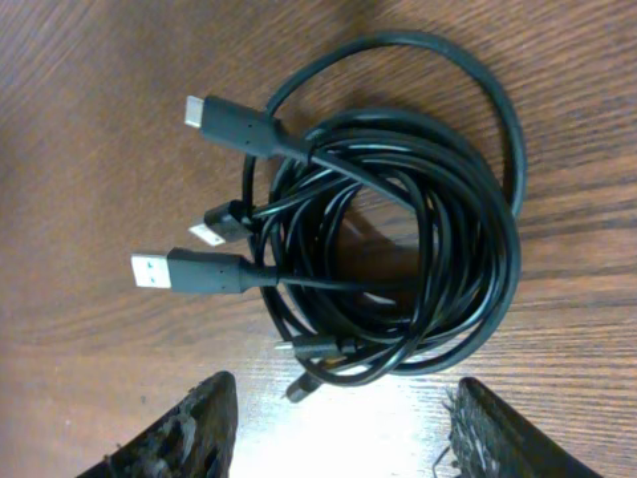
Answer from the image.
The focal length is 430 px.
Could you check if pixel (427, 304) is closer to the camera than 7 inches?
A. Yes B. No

A.

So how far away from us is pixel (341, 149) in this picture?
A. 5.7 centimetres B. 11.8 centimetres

B.

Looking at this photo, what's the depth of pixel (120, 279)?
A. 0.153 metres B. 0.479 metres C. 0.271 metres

C.

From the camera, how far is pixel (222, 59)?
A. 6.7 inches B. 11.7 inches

A.

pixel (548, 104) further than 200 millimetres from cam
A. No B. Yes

A.

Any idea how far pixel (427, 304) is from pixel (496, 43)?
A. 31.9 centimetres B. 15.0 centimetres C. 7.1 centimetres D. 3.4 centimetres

C.

